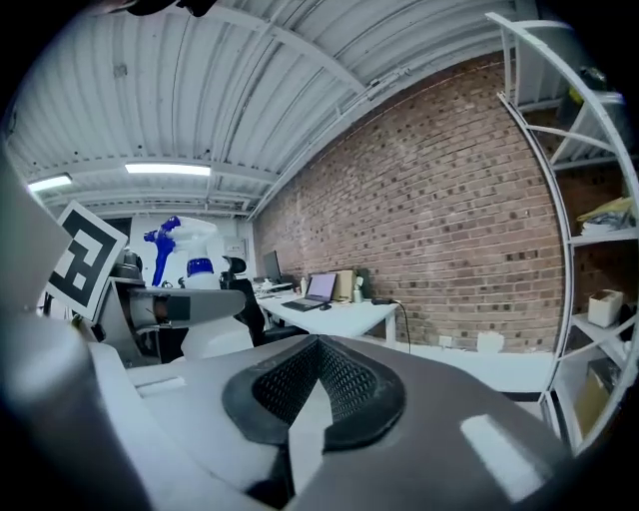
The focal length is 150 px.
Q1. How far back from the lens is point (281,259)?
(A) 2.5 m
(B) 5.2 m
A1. (A) 2.5 m

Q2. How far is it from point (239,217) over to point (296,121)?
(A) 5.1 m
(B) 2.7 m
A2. (B) 2.7 m

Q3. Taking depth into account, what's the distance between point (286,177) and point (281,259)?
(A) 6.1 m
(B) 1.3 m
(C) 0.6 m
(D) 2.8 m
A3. (B) 1.3 m

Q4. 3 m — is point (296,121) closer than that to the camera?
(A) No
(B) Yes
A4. (B) Yes

